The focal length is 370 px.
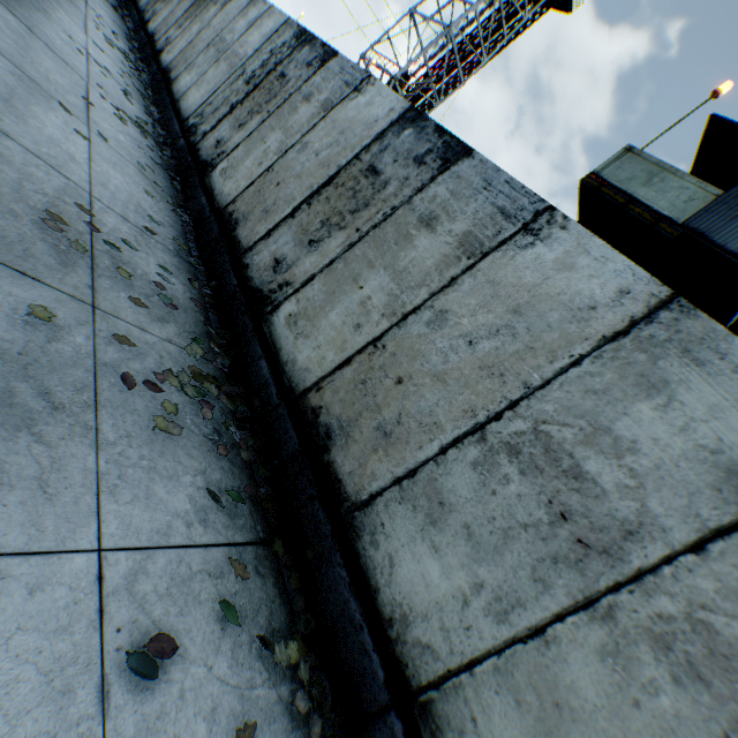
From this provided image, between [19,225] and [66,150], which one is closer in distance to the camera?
[19,225]

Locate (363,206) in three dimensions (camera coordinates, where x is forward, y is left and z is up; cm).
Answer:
(421, 6, 185)

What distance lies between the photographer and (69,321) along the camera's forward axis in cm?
260

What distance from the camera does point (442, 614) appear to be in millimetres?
2420

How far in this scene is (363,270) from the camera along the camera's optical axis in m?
3.85

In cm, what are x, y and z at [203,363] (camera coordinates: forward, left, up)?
(370, 166, 5)

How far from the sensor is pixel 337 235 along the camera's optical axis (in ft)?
13.9

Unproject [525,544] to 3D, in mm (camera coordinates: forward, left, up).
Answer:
(2355, -997, -1123)

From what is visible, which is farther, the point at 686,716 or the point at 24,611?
the point at 686,716

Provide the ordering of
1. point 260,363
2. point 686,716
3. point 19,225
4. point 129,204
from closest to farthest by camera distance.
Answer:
point 686,716 < point 19,225 < point 260,363 < point 129,204

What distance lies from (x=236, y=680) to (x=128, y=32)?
57.9ft

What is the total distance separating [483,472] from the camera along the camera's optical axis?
103 inches

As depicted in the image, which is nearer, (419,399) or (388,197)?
(419,399)

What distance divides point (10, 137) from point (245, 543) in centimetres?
413

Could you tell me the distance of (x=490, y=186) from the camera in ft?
11.5

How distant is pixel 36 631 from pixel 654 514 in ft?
10.0

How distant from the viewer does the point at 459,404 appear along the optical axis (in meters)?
2.88

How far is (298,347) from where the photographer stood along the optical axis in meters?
3.87

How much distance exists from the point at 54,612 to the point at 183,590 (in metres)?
0.64

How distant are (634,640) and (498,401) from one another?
1.51 meters

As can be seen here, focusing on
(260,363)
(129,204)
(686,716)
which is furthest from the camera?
(129,204)

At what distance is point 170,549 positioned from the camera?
2.18m

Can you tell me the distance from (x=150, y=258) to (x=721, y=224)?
321 inches
